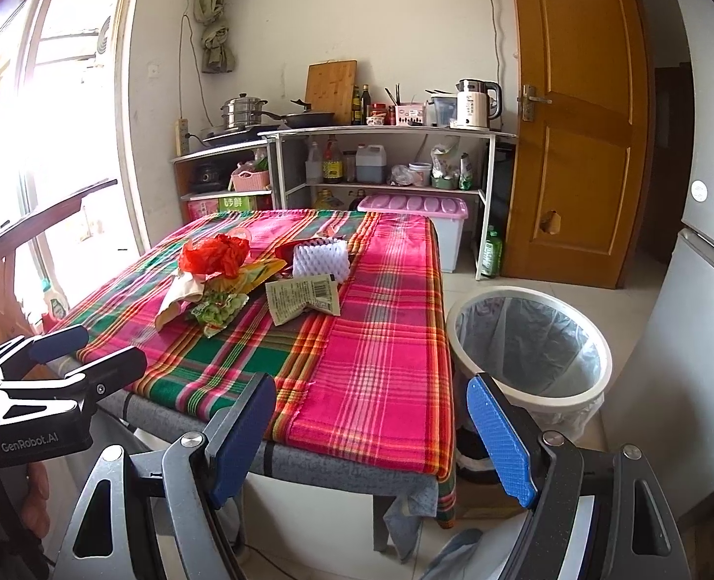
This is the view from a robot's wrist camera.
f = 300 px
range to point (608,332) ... 1.012 meters
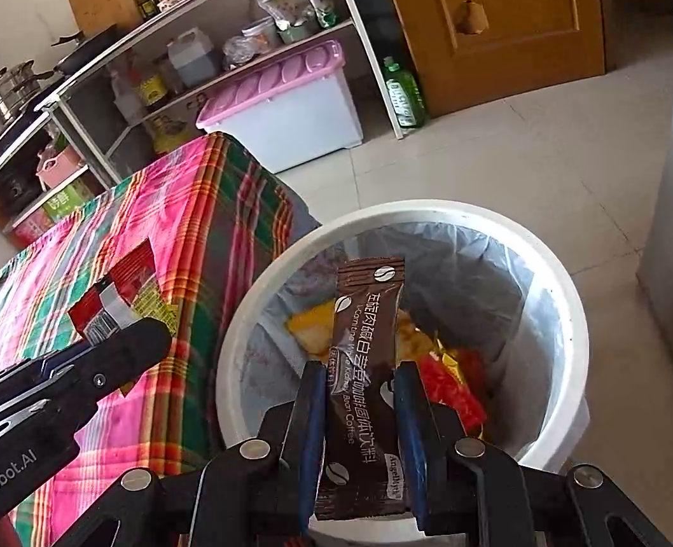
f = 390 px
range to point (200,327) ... 0.277 meters
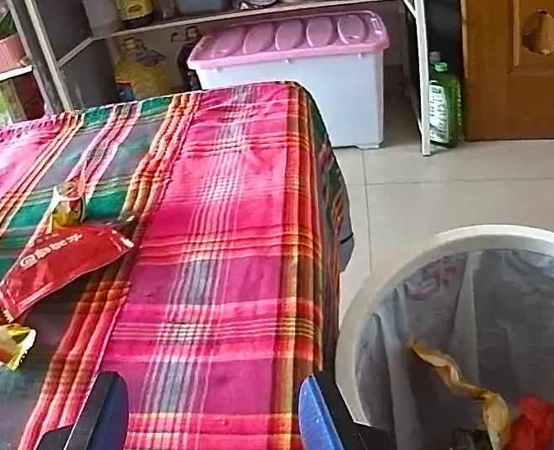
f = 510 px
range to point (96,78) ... 1.573 meters
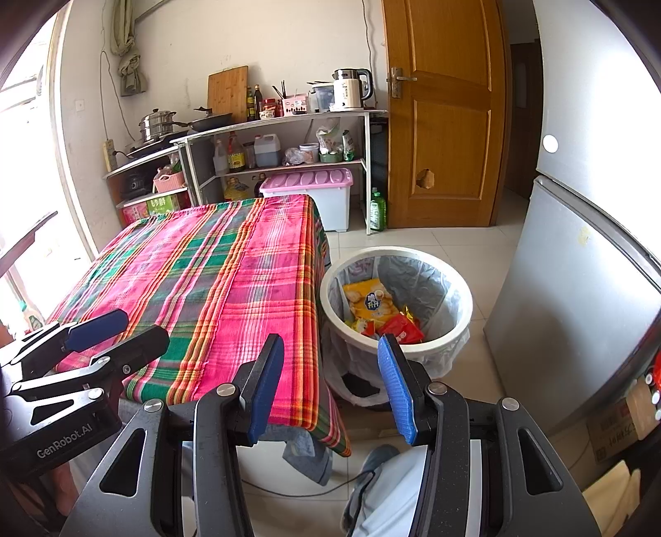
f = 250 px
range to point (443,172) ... 1.326 meters
